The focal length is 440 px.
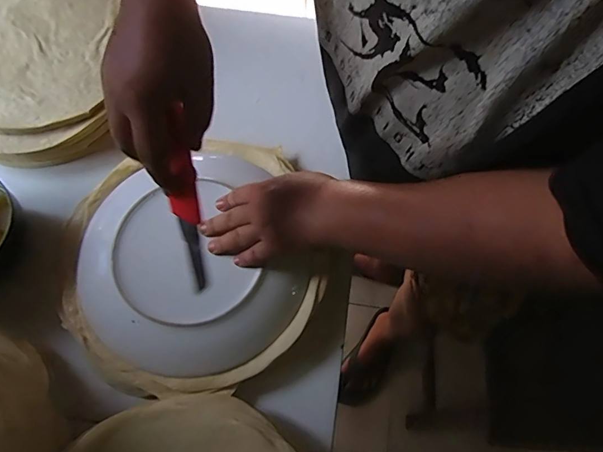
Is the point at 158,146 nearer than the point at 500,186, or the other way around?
the point at 500,186

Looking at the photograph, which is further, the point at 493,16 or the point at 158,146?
the point at 158,146

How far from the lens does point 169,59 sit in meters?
0.330

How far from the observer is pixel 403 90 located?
0.330m

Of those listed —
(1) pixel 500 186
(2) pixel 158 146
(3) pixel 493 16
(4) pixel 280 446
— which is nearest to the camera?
(3) pixel 493 16

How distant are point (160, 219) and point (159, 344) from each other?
136 mm

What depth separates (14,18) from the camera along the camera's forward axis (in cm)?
59.1

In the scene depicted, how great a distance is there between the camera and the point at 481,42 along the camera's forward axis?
258mm

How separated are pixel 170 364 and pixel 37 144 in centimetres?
32.3

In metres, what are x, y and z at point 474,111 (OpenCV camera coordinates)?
(0.114, -0.075, 0.288)

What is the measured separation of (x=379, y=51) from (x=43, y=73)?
0.467 m

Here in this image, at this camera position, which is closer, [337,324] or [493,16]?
[493,16]

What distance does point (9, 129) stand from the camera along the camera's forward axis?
556 mm

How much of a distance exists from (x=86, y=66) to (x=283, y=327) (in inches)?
16.23

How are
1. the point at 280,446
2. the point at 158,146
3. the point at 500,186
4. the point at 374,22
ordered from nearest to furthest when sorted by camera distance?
the point at 500,186 < the point at 374,22 < the point at 158,146 < the point at 280,446

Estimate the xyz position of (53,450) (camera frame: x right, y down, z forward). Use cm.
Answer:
(-22.2, 20.2, 40.0)

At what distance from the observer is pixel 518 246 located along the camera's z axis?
0.839ft

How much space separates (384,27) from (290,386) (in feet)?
1.249

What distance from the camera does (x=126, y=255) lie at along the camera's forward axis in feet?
1.609

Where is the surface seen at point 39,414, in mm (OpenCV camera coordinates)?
(-241, 174, 411)

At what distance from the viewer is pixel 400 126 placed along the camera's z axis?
361 millimetres

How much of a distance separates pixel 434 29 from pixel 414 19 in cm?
2.4

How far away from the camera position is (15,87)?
0.566 meters
